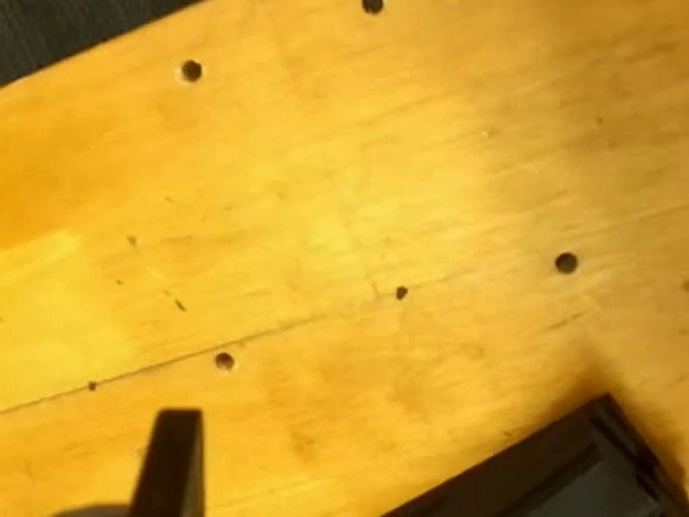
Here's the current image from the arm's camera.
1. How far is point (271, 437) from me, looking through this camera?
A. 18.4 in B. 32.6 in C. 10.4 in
A
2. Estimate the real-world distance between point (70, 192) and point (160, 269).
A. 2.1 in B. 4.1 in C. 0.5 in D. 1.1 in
A
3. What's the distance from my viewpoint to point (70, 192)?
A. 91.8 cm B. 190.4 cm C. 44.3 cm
C
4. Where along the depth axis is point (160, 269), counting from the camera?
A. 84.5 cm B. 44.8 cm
B
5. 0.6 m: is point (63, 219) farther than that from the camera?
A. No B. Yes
A
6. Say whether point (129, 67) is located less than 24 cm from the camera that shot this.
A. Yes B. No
B
